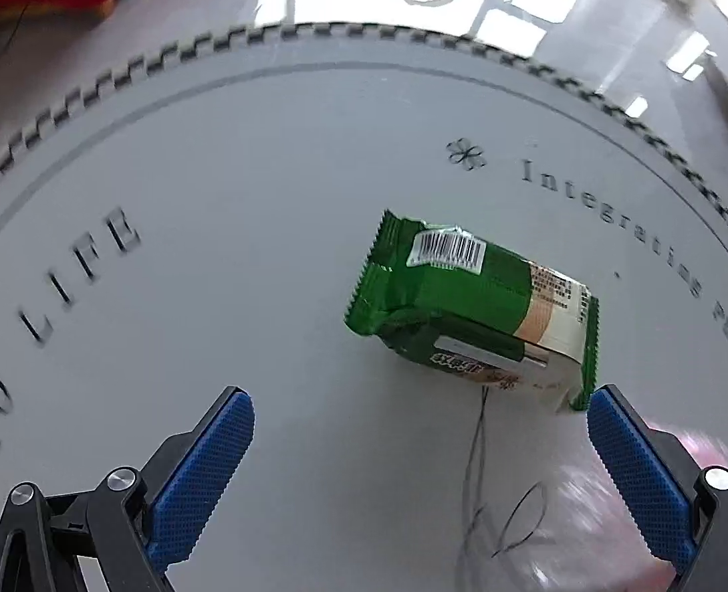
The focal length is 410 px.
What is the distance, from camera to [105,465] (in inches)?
5.59

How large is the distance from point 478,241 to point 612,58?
1.542m

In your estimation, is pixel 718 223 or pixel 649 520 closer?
pixel 649 520

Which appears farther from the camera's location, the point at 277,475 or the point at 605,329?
the point at 605,329

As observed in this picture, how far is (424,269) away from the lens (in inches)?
5.89

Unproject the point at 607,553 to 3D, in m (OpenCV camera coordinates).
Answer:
(0.120, 0.136, 0.156)

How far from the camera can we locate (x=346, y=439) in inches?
6.46

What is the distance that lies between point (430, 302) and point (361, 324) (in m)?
0.027

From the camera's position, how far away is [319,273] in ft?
0.616

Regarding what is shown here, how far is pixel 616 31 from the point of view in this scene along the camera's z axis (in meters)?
1.250

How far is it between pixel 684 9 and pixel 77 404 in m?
3.738

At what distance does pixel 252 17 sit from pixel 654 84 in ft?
4.685

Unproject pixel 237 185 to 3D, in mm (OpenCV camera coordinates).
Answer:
(-65, -55, 197)

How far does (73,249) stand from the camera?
171mm

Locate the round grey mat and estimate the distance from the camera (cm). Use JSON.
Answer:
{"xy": [220, 275], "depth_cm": 18.0}

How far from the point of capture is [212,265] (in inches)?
7.13

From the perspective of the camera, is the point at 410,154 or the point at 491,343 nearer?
the point at 491,343

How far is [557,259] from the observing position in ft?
0.697
